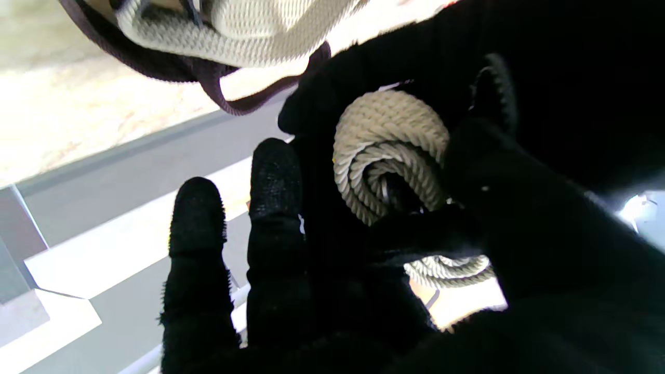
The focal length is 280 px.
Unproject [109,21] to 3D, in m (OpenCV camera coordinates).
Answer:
(-0.118, -0.088, 0.149)

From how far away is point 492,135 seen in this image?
7.5 centimetres

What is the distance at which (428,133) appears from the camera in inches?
3.72

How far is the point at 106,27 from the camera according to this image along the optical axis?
0.147 m

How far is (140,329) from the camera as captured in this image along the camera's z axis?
0.323 meters

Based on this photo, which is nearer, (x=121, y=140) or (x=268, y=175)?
(x=268, y=175)

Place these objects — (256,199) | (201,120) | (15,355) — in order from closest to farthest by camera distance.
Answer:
(256,199) → (15,355) → (201,120)

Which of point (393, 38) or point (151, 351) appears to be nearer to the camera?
point (393, 38)

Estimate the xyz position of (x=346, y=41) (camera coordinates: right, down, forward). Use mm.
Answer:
(22, -223, 435)

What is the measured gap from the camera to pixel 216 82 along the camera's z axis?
8.65 inches

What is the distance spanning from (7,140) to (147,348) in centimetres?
24.8

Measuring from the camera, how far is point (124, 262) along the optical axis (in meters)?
0.335

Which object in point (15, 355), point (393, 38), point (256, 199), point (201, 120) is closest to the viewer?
point (256, 199)

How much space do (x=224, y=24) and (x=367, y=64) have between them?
11.6 cm

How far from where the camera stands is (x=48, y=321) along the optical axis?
0.961ft

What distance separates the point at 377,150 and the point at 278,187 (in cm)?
3.8

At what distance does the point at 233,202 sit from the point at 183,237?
31.4cm

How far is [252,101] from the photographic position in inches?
11.47

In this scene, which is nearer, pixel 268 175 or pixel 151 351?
pixel 268 175

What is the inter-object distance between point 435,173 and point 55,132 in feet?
1.124

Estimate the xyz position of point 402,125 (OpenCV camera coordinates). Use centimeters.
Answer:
(2.4, -2.1, 9.7)

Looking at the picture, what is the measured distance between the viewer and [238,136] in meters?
0.437

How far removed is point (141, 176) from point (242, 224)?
0.144 m
